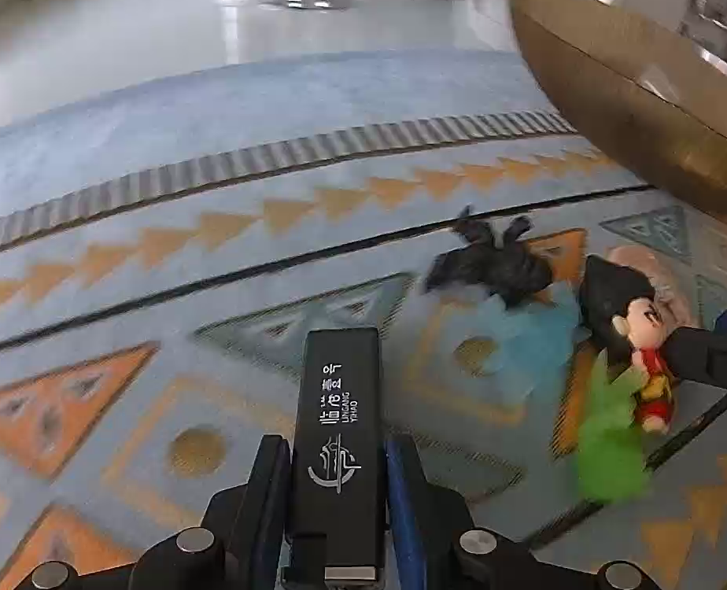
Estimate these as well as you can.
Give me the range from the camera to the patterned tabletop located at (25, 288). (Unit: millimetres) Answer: 164 millimetres
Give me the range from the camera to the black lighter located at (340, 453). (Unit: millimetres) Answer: 117 millimetres
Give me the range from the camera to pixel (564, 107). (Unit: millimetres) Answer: 249 millimetres
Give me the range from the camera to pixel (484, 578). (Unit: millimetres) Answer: 66 millimetres
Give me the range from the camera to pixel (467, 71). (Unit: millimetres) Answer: 335 millimetres
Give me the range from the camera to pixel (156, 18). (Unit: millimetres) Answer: 394 millimetres
